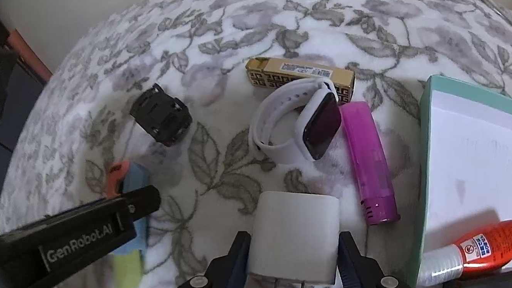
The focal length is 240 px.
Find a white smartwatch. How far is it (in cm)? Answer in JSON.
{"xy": [319, 121], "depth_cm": 13.1}
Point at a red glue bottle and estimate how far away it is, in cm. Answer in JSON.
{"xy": [471, 252], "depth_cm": 9.2}
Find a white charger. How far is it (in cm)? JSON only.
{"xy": [294, 246], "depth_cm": 10.2}
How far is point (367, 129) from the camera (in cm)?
14.1
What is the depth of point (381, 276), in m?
0.080
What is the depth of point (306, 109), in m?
0.127
